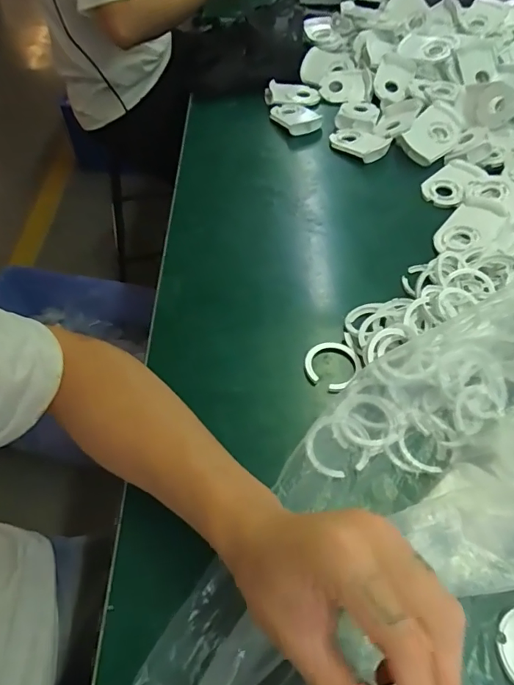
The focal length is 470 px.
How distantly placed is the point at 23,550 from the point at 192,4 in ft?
3.22

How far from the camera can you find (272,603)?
0.22 metres

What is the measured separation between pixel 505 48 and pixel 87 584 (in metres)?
0.97

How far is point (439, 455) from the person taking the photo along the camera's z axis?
1.245 feet

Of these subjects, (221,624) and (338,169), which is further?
(338,169)

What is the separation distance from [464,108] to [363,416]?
0.52 meters

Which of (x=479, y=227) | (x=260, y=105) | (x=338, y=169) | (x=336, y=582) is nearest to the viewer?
(x=336, y=582)

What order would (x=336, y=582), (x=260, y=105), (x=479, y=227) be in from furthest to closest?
1. (x=260, y=105)
2. (x=479, y=227)
3. (x=336, y=582)

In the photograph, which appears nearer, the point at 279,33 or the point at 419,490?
the point at 419,490

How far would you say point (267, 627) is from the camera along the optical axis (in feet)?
0.74

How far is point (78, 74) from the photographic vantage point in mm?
1082

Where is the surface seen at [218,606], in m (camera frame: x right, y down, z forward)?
(-0.025, 0.172, 0.305)

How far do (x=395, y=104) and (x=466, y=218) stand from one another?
0.923ft

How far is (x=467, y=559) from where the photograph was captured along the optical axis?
30.7 cm

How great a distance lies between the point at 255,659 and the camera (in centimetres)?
27.8

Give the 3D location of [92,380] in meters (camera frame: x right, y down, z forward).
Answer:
(-0.126, 0.029, 0.356)

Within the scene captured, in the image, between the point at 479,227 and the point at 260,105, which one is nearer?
the point at 479,227

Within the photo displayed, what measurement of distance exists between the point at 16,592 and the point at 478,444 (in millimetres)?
439

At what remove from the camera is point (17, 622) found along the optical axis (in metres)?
0.42

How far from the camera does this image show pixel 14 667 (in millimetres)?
395

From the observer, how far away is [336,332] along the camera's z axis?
45.5cm

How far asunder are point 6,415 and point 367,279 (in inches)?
14.30

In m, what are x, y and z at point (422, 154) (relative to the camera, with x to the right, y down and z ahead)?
(0.228, -0.260, 0.649)
